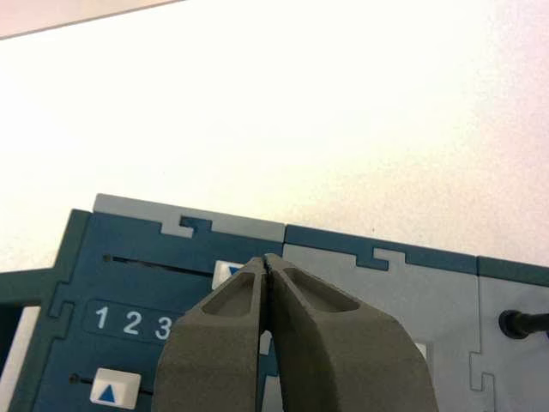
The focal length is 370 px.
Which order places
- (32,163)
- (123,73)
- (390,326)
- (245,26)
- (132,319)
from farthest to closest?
1. (245,26)
2. (123,73)
3. (32,163)
4. (132,319)
5. (390,326)

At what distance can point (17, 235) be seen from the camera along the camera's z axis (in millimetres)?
256

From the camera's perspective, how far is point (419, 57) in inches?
13.71

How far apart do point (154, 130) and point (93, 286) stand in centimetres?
16.2

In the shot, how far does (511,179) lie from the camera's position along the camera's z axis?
0.318 m

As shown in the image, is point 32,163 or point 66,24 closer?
point 32,163

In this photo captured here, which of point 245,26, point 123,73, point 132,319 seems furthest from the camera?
point 245,26

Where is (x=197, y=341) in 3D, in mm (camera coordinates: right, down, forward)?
(-16, 28, 75)

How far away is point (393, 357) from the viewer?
74mm

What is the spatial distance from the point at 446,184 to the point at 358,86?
0.360 ft

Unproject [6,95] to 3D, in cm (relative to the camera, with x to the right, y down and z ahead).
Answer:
(-22.6, -9.3, 29.1)

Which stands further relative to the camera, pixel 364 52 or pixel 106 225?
pixel 364 52

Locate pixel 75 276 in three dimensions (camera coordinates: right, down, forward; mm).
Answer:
(-97, 34, 171)

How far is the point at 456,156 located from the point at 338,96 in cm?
10.9

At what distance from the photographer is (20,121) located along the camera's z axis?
0.285m

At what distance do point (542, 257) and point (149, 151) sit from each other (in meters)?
0.313

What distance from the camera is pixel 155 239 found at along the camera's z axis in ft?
0.595

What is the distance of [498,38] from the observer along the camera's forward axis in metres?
0.365

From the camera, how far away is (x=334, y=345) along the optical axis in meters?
0.076

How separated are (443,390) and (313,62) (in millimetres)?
268

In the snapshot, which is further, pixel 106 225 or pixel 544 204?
pixel 544 204

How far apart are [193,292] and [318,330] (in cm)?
10.7

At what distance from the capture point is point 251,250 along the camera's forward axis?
186 millimetres
